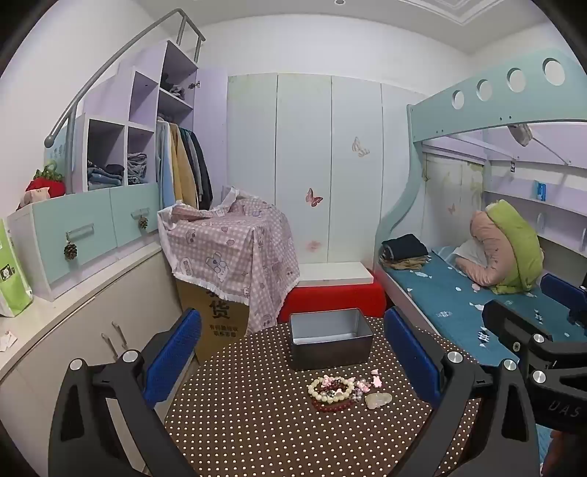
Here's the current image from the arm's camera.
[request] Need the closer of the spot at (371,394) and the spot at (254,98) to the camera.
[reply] the spot at (371,394)
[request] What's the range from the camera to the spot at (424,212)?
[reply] approximately 1.648 meters
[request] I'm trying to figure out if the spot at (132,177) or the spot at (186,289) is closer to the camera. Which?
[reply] the spot at (132,177)
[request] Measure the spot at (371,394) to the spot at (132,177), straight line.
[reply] approximately 1.168 meters
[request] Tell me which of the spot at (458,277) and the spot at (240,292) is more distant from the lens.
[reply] the spot at (458,277)
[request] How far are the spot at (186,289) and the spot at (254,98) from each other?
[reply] approximately 1.378 meters
